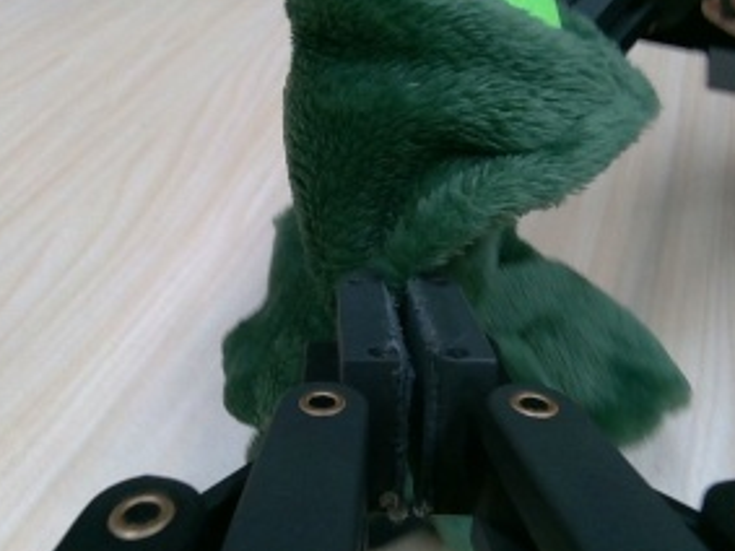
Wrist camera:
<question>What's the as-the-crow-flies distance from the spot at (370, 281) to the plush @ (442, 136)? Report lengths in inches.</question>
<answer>1.1 in.</answer>
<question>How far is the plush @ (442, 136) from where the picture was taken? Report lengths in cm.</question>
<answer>9.5 cm.</answer>
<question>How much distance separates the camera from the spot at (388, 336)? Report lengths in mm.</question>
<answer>84 mm.</answer>
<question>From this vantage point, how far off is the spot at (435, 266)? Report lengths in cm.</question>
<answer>10.3 cm.</answer>
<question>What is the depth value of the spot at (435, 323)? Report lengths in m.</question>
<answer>0.086 m.</answer>
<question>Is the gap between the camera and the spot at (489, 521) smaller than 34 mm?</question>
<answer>No.</answer>
